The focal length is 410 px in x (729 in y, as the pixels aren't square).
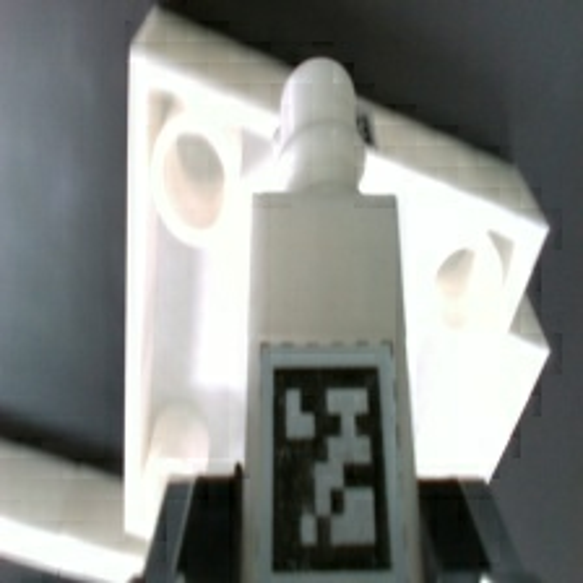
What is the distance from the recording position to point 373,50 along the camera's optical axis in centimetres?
17.2

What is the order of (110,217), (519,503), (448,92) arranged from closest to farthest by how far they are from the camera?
1. (448,92)
2. (110,217)
3. (519,503)

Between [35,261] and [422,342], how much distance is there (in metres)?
0.203

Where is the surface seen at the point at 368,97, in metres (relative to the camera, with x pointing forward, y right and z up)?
(0.178, 0.031, 0.046)

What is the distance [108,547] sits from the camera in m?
0.248

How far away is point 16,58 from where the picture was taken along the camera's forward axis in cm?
17.5

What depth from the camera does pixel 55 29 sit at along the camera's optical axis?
0.561 feet

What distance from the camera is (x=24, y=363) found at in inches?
9.23

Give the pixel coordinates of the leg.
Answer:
(326, 261)

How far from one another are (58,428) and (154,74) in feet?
0.553

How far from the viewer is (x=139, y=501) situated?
230 mm

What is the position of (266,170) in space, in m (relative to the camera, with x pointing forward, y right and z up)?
(0.188, -0.013, 0.030)

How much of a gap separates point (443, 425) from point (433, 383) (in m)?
0.015

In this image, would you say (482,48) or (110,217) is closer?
(482,48)

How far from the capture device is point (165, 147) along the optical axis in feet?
0.537

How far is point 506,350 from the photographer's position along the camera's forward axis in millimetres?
187

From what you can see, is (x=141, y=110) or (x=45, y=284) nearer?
(x=141, y=110)

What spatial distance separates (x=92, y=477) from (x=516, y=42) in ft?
0.889
